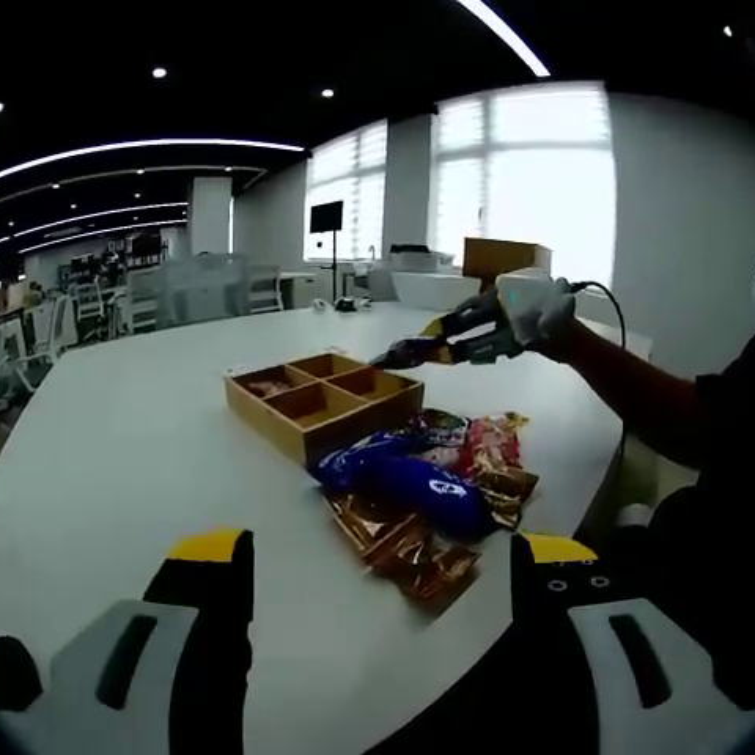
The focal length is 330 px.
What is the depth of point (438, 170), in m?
2.650
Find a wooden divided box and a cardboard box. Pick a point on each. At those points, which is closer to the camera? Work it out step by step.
Wooden divided box: at (315, 405), depth ≈ 44.2 cm
Cardboard box: at (489, 258), depth ≈ 176.0 cm
Compare the depths: 44.2 < 176.0
Closer: wooden divided box
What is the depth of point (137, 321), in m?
2.304
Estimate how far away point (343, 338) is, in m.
0.845
